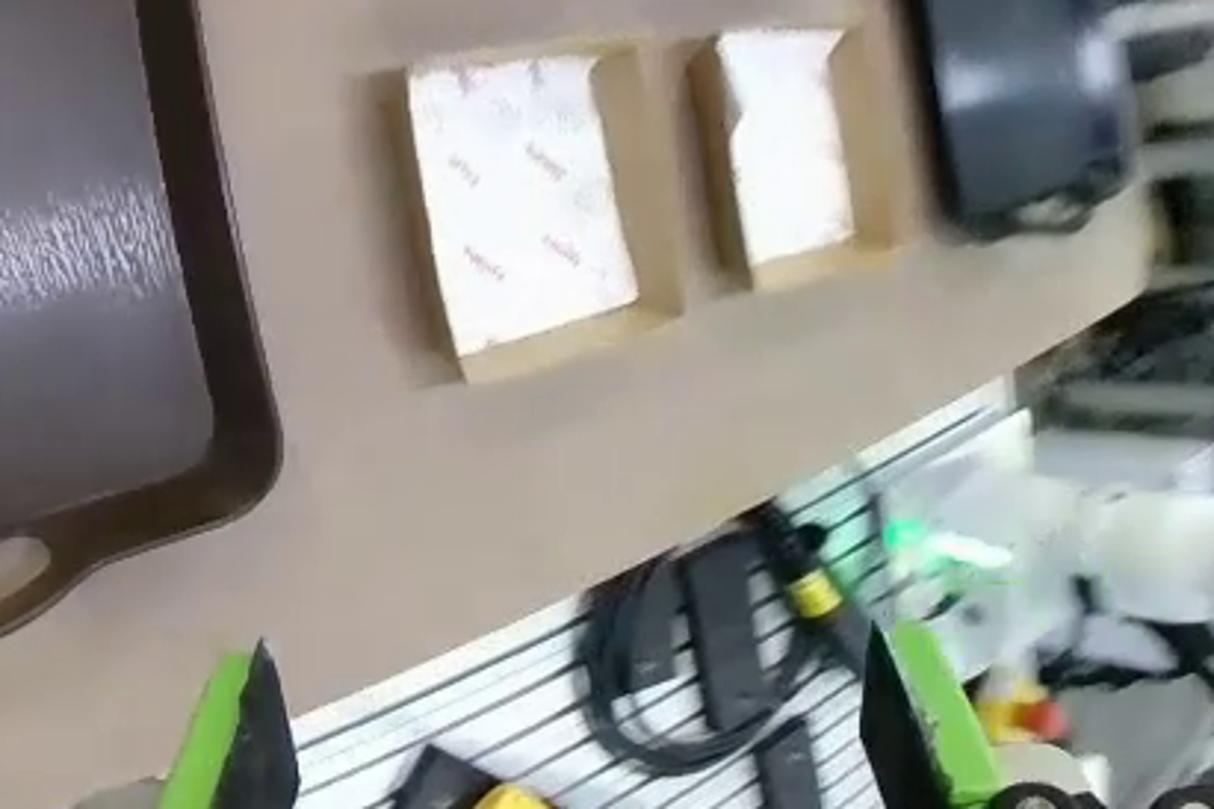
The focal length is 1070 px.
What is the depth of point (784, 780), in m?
0.828
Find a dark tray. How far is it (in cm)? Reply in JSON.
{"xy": [1020, 66], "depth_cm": 77.5}
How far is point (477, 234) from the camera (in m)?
0.492
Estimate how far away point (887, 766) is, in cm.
11.6
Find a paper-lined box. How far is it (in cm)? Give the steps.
Position in the image: (784, 93)
Endpoints: (775, 27), (815, 278)
Apparent size = sqrt((815 - 775)^2 + (278 - 27)^2) = 254 px
Real size ≈ 14.8 cm
Distance = focal length * real size / apparent size = 1070 * 14.8 / 254 = 62.3 cm
